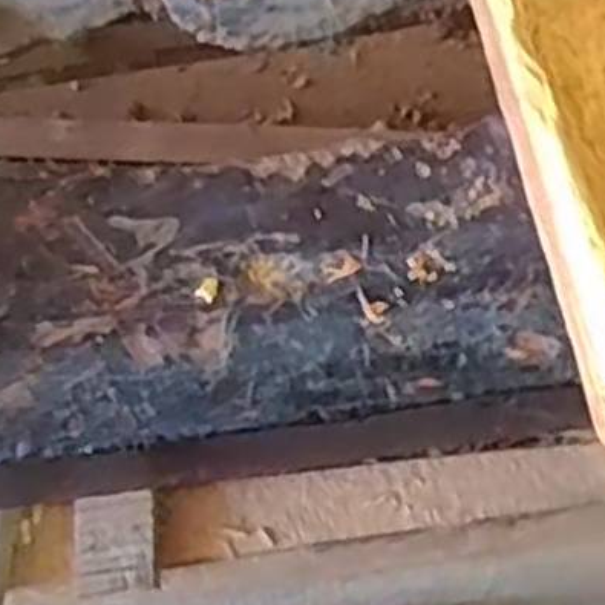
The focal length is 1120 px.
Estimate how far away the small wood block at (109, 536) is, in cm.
47.2
